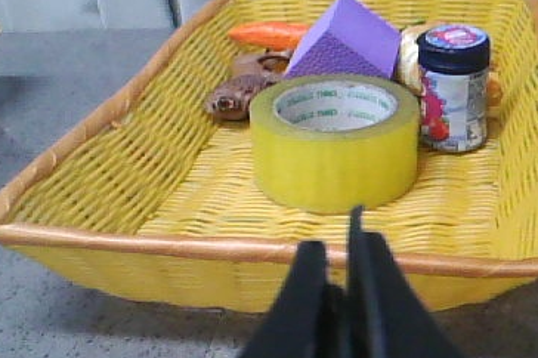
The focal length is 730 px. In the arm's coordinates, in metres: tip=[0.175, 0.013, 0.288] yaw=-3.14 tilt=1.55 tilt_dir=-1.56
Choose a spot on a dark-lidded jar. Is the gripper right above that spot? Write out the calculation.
Dark-lidded jar: pixel (455, 89)
Going straight down, the gripper lands: below the image
Gap right in the image ~ 0.066 m
Gap up in the image ~ 0.353 m
Image right, in the arm's axes = (cos(yaw), sin(yaw)) = (cos(-3.14), sin(-3.14)) = (-1.000, -0.002)
Image up, in the arm's axes = (-sin(yaw), cos(yaw)) = (0.002, -1.000)
Move = gap right * image right + gap up * image up = 0.066 * (-1.000, -0.002) + 0.353 * (0.002, -1.000) = (-0.065, -0.353) m
Target = tip + move = (0.175, 0.013) + (-0.065, -0.353) = (0.110, -0.340) m
Length of the move = sqrt((-0.065)**2 + (-0.353)**2) = 0.359 m
Lined up (within 0.02 m)? 0.359 >= 0.02, so no
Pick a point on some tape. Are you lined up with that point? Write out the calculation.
Tape: pixel (334, 141)
Going straight down, the gripper lands: below the image
Gap right in the image ~ -0.015 m
Gap up in the image ~ 0.291 m
Image right, in the arm's axes = (cos(yaw), sin(yaw)) = (cos(-3.14), sin(-3.14)) = (-1.000, -0.002)
Image up, in the arm's axes = (-sin(yaw), cos(yaw)) = (0.002, -1.000)
Move = gap right * image right + gap up * image up = -0.015 * (-1.000, -0.002) + 0.291 * (0.002, -1.000) = (0.016, -0.291) m
Target = tip + move = (0.175, 0.013) + (0.016, -0.291) = (0.191, -0.278) m
Length of the move = sqrt(0.016**2 + (-0.291)**2) = 0.291 m
Lined up (within 0.02 m)? 0.291 >= 0.02, so no
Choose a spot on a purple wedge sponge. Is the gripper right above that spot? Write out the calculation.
Purple wedge sponge: pixel (348, 42)
Going straight down, the gripper lands: below the image
Gap right in the image ~ -0.003 m
Gap up in the image ~ 0.406 m
Image right, in the arm's axes = (cos(yaw), sin(yaw)) = (cos(-3.14), sin(-3.14)) = (-1.000, -0.002)
Image up, in the arm's axes = (-sin(yaw), cos(yaw)) = (0.002, -1.000)
Move = gap right * image right + gap up * image up = -0.003 * (-1.000, -0.002) + 0.406 * (0.002, -1.000) = (0.004, -0.406) m
Target = tip + move = (0.175, 0.013) + (0.004, -0.406) = (0.179, -0.393) m
Length of the move = sqrt(0.004**2 + (-0.406)**2) = 0.406 m
Lined up (within 0.02 m)? 0.406 >= 0.02, so no
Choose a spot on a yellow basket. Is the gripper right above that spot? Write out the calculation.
Yellow basket: pixel (194, 269)
Going straight down, the gripper lands: below the image
Gap right in the image ~ -0.082 m
Gap up in the image ~ 0.190 m
Image right, in the arm's axes = (cos(yaw), sin(yaw)) = (cos(-3.14), sin(-3.14)) = (-1.000, -0.002)
Image up, in the arm's axes = (-sin(yaw), cos(yaw)) = (0.002, -1.000)
Move = gap right * image right + gap up * image up = -0.082 * (-1.000, -0.002) + 0.190 * (0.002, -1.000) = (0.082, -0.190) m
Target = tip + move = (0.175, 0.013) + (0.082, -0.190) = (0.257, -0.177) m
Length of the move = sqrt(0.082**2 + (-0.190)**2) = 0.207 m
Lined up (within 0.02 m)? 0.207 >= 0.02, so no
